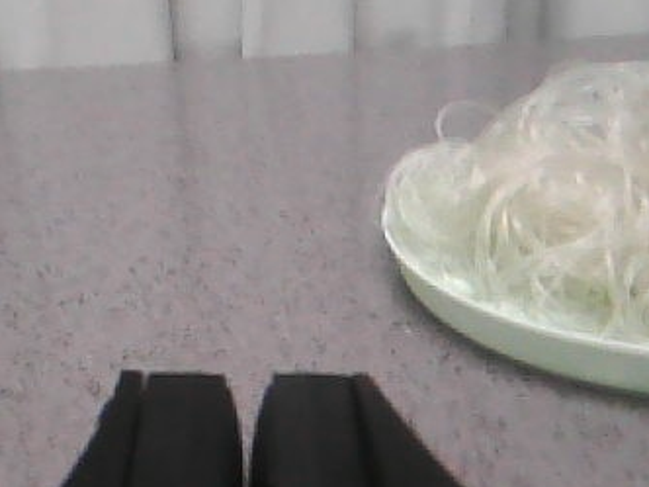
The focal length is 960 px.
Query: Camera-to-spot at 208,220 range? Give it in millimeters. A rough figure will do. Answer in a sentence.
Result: It's 418 millimetres away.
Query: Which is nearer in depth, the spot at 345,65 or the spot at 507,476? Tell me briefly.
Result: The spot at 507,476, by the look of it.
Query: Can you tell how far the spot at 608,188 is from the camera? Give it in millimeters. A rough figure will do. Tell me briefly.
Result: 310 millimetres, roughly.
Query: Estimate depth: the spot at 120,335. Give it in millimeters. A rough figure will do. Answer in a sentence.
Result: It's about 326 millimetres away.
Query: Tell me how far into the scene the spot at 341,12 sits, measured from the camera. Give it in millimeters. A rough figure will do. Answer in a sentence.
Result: The camera is 702 millimetres from the spot at 341,12.
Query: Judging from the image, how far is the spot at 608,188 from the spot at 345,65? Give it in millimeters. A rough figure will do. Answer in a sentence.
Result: It's about 387 millimetres.
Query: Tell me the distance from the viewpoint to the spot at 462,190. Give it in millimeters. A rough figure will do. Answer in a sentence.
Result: The spot at 462,190 sits about 347 millimetres away.
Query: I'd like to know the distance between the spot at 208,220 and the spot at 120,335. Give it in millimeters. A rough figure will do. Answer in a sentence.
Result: They're about 103 millimetres apart.
